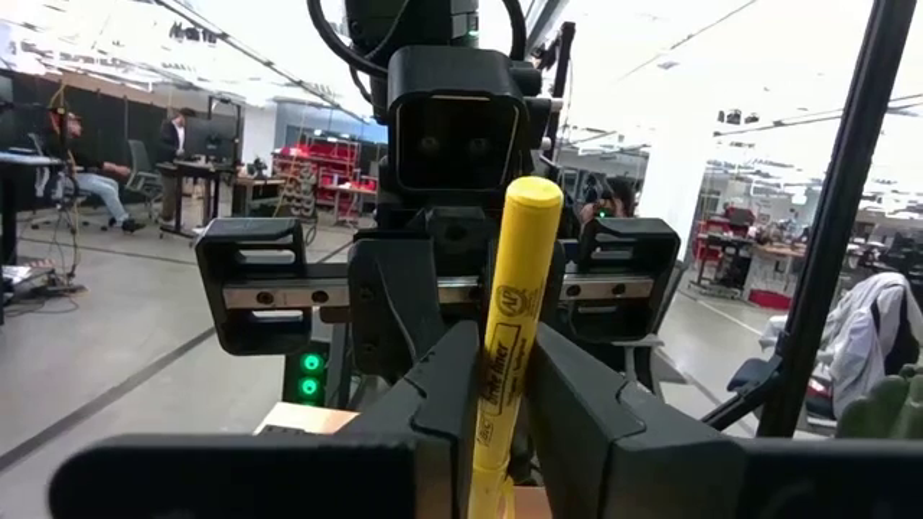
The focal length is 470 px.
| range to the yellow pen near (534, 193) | 7.8 cm. |
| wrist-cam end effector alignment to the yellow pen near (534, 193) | Right by 0.2 cm; up by 4.0 cm. |
